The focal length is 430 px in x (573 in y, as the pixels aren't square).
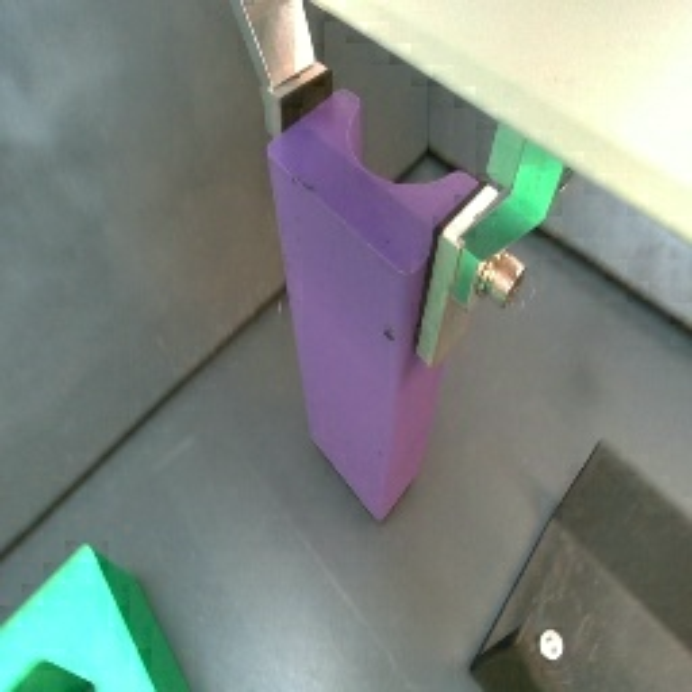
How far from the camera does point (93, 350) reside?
9.94 inches

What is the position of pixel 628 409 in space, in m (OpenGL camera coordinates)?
(0.182, -0.029, -0.263)

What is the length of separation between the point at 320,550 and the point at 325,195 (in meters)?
0.157

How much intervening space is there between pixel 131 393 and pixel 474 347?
8.88 inches

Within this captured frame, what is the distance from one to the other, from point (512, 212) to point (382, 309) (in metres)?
0.045

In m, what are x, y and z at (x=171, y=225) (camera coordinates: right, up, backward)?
(-0.107, 0.059, -0.271)

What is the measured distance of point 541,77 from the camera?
6.4cm

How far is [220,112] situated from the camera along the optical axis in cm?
28.2

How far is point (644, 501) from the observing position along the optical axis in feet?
0.675

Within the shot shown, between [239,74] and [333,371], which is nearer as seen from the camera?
[333,371]

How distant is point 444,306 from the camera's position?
125 millimetres

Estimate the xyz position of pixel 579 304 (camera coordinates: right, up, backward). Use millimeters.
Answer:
(173, 24, -301)

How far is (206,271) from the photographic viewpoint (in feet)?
0.930

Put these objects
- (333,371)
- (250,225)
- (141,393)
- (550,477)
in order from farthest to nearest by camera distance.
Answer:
(250,225)
(141,393)
(550,477)
(333,371)

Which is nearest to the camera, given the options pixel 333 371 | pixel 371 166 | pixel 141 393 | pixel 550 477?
pixel 333 371

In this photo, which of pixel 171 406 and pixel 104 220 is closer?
pixel 104 220

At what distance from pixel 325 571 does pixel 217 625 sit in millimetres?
60

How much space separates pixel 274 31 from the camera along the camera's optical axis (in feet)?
0.444

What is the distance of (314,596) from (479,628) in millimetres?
86

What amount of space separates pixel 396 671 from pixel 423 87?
0.334m

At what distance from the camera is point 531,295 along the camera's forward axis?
307 millimetres

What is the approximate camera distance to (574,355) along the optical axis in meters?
0.282

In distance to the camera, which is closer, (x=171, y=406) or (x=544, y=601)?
(x=544, y=601)
